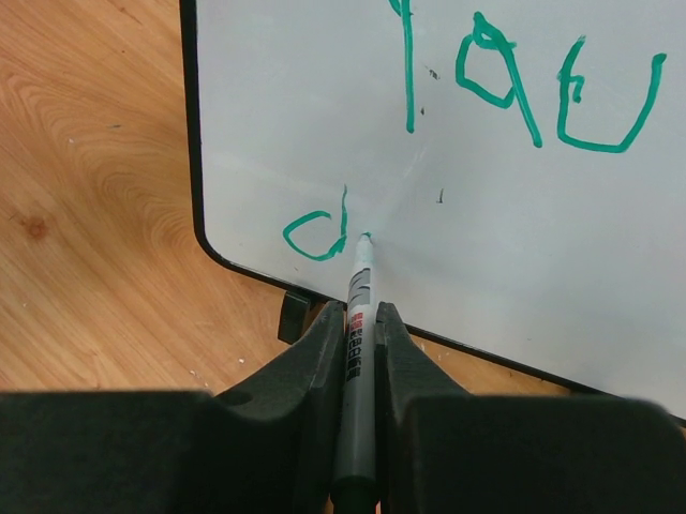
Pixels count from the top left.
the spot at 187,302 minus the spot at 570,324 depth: 0.055 m
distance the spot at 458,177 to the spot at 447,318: 0.082 m
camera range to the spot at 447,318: 0.229 m
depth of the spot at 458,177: 0.177 m
